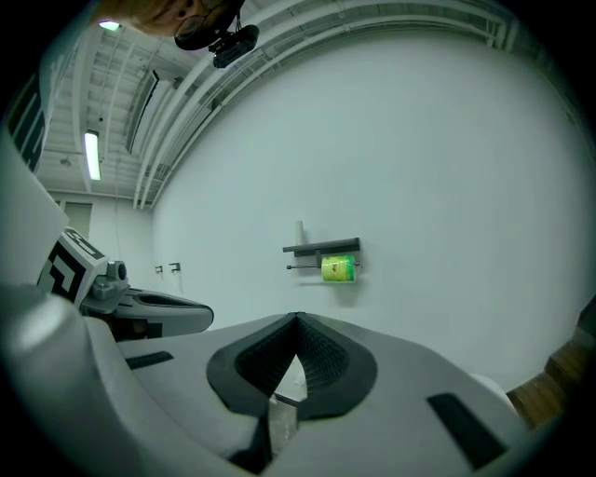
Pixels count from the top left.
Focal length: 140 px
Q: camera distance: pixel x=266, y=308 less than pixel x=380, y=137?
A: No
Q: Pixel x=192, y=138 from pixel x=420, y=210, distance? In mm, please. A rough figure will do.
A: 2215 millimeters
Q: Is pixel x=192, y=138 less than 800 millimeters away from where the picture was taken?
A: No
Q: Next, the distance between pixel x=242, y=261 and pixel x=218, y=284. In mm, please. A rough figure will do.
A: 366 millimeters
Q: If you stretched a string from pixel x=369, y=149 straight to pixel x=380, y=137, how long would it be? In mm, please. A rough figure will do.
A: 76 millimeters
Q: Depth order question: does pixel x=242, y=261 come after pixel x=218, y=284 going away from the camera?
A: No
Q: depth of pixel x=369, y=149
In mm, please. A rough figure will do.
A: 479 millimeters
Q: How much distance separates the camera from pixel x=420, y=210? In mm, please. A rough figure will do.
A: 401 millimeters
